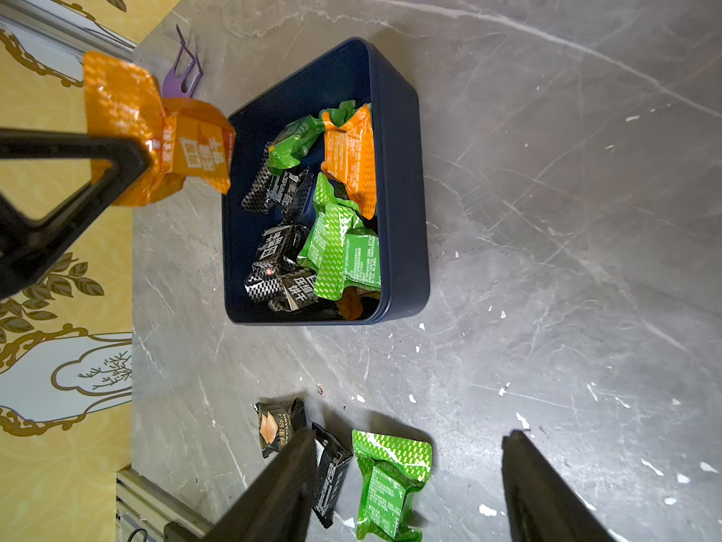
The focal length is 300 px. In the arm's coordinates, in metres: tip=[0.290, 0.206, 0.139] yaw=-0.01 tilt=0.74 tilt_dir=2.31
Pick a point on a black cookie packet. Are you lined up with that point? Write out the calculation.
Black cookie packet: at (282, 416)
Where the gripper would land, going straight down: (506, 362)
Error right in the picture ≈ -0.212 m
Error up in the picture ≈ -0.073 m
Picture right, in the arm's axes = (cos(yaw), sin(yaw)) = (cos(-0.01), sin(-0.01)) = (1.000, -0.010)
Picture up, in the arm's axes = (-sin(yaw), cos(yaw)) = (0.010, 1.000)
Move = error right * picture right + error up * picture up = -0.212 * (1.000, -0.010) + (-0.073) * (0.010, 1.000) = (-0.213, -0.071) m
Target = tip + move = (0.290, 0.206) + (-0.213, -0.071) = (0.077, 0.135) m
Length of the move = sqrt((-0.213)^2 + (-0.071)^2) = 0.225 m
Lined up (within 0.02 m)? 0.225 >= 0.02, so no
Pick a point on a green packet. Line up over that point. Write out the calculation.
Green packet: at (393, 460)
Where the gripper would land, going straight down: (506, 362)
Error right in the picture ≈ -0.084 m
Error up in the picture ≈ -0.080 m
Picture right, in the arm's axes = (cos(yaw), sin(yaw)) = (cos(-0.01), sin(-0.01)) = (1.000, -0.010)
Picture up, in the arm's axes = (-sin(yaw), cos(yaw)) = (0.010, 1.000)
Move = error right * picture right + error up * picture up = -0.084 * (1.000, -0.010) + (-0.080) * (0.010, 1.000) = (-0.085, -0.079) m
Target = tip + move = (0.290, 0.206) + (-0.085, -0.079) = (0.205, 0.127) m
Length of the move = sqrt((-0.085)^2 + (-0.079)^2) = 0.116 m
Lined up before moving (within 0.02 m)? 0.116 >= 0.02, so no
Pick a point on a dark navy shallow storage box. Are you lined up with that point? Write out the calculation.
Dark navy shallow storage box: at (351, 74)
Where the gripper would land, going straight down: (506, 362)
Error right in the picture ≈ -0.108 m
Error up in the picture ≈ 0.203 m
Picture right, in the arm's axes = (cos(yaw), sin(yaw)) = (cos(-0.01), sin(-0.01)) = (1.000, -0.010)
Picture up, in the arm's axes = (-sin(yaw), cos(yaw)) = (0.010, 1.000)
Move = error right * picture right + error up * picture up = -0.108 * (1.000, -0.010) + 0.203 * (0.010, 1.000) = (-0.106, 0.204) m
Target = tip + move = (0.290, 0.206) + (-0.106, 0.204) = (0.184, 0.410) m
Length of the move = sqrt((-0.106)^2 + 0.204^2) = 0.230 m
Lined up (within 0.02 m)? 0.230 >= 0.02, so no
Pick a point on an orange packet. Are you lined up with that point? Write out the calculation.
Orange packet: at (185, 132)
Where the gripper would land, going straight down: (506, 362)
Error right in the picture ≈ -0.149 m
Error up in the picture ≈ 0.130 m
Picture right, in the arm's axes = (cos(yaw), sin(yaw)) = (cos(-0.01), sin(-0.01)) = (1.000, -0.010)
Picture up, in the arm's axes = (-sin(yaw), cos(yaw)) = (0.010, 1.000)
Move = error right * picture right + error up * picture up = -0.149 * (1.000, -0.010) + 0.130 * (0.010, 1.000) = (-0.148, 0.131) m
Target = tip + move = (0.290, 0.206) + (-0.148, 0.131) = (0.142, 0.337) m
Length of the move = sqrt((-0.148)^2 + 0.131^2) = 0.198 m
Lined up (within 0.02 m)? 0.198 >= 0.02, so no
